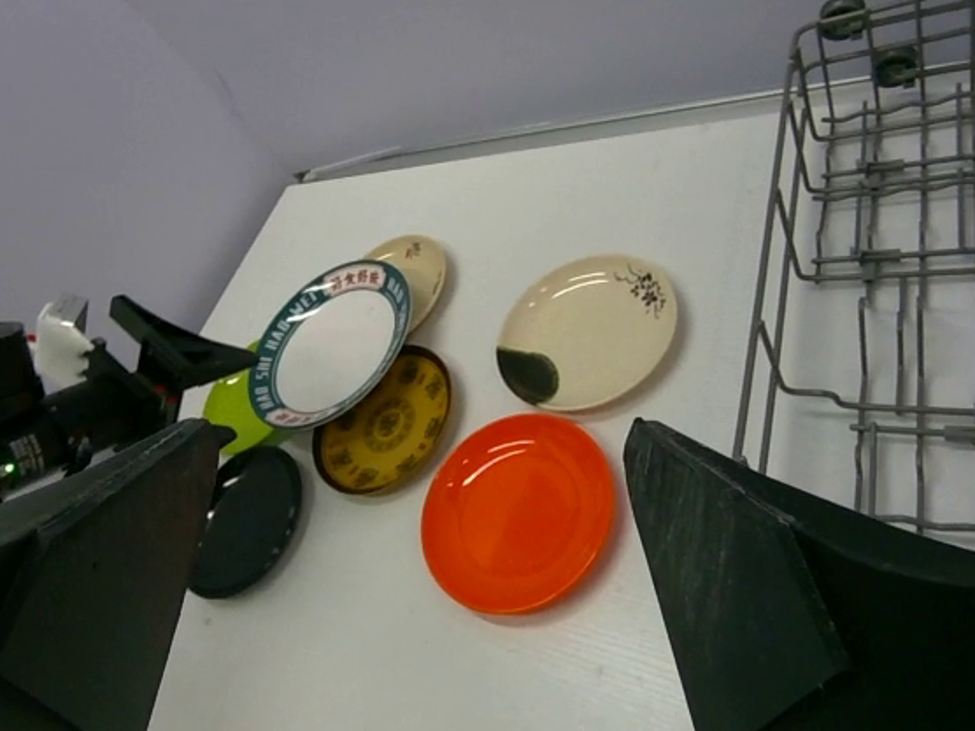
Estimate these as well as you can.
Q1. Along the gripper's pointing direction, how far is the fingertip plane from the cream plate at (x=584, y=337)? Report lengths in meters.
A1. 0.286 m.

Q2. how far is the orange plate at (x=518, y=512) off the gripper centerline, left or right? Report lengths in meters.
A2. Right by 0.072 m.

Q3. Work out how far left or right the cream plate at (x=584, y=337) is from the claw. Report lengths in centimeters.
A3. Right by 13.4 cm.

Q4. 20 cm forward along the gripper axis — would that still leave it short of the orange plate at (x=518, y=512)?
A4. Nope.

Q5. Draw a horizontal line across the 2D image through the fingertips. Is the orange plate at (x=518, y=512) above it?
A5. Nope.

